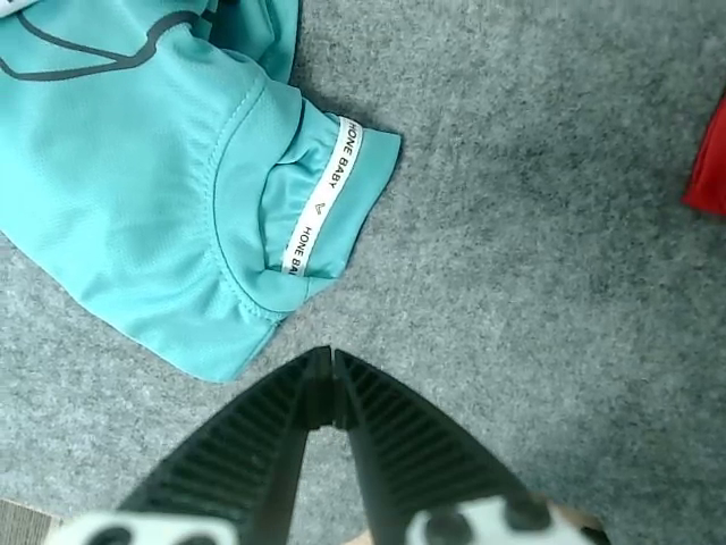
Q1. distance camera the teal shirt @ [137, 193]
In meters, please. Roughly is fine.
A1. 0.20m or so.

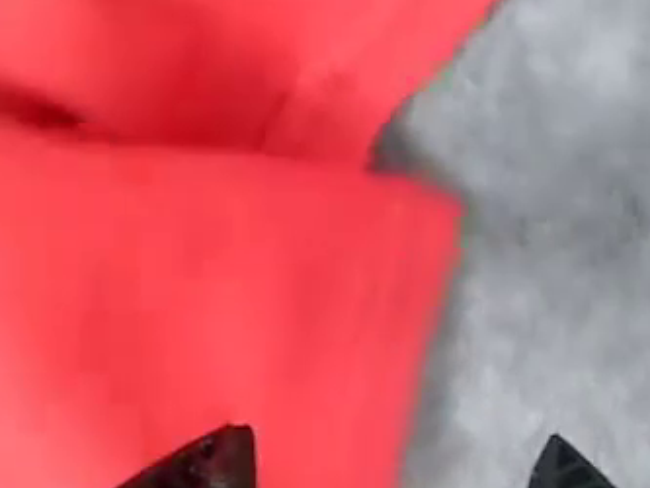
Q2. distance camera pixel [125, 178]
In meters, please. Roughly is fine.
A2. 0.16m or so.

